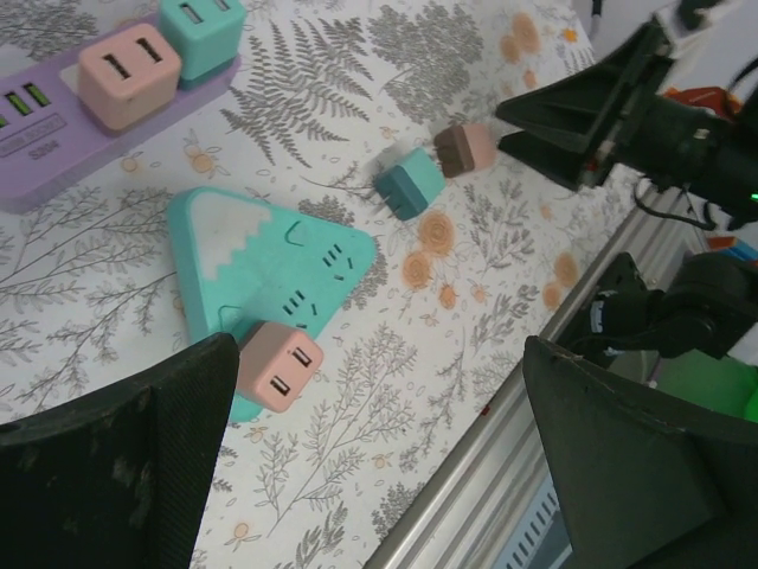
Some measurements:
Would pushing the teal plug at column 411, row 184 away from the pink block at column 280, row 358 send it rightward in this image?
Yes
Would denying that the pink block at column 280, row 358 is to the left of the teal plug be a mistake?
Yes
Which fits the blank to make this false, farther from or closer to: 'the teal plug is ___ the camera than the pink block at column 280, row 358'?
Closer to
